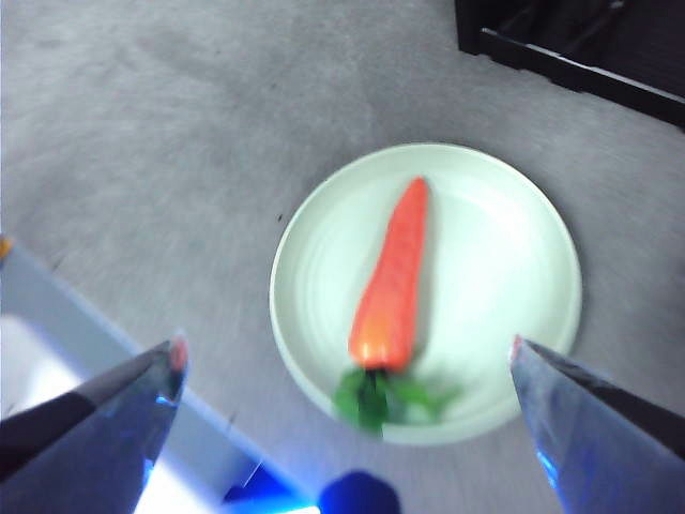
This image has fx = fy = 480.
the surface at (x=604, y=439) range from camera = 0.073 metres
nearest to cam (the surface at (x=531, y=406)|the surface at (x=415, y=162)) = The surface at (x=531, y=406)
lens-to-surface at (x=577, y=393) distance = 0.080 metres
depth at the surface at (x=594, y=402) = 0.075 metres
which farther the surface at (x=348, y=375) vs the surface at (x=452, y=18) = The surface at (x=452, y=18)
